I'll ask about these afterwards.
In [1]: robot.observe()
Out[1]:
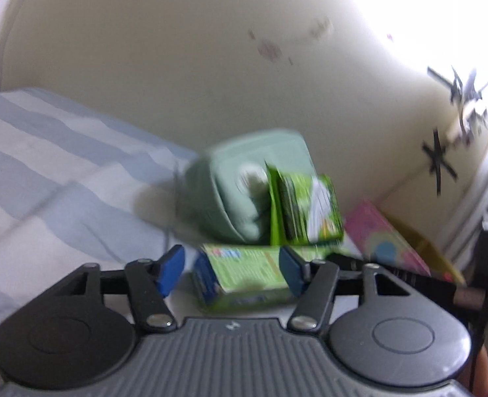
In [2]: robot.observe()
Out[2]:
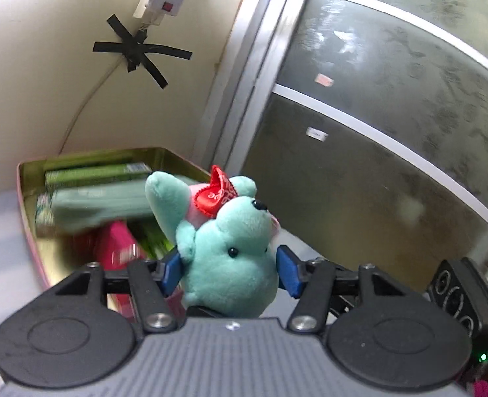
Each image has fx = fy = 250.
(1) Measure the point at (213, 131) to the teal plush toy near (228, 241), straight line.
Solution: roughly 521 millimeters
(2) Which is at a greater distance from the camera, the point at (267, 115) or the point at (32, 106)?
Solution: the point at (267, 115)
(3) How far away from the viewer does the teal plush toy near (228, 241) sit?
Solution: roughly 135 millimeters
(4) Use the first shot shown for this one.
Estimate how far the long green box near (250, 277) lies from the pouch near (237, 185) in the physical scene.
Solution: roughly 77 millimeters
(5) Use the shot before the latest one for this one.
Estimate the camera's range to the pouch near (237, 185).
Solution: roughly 196 millimeters
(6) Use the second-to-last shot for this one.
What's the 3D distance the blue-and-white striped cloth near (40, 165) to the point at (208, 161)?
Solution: roughly 152 millimeters
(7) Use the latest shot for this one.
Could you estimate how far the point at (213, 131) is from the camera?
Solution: roughly 613 millimeters
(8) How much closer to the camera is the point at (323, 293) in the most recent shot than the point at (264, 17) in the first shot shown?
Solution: 224 millimeters
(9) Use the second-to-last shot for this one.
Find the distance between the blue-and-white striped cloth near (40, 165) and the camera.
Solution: roughly 158 millimeters
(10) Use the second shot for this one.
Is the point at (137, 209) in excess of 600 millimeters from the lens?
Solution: no
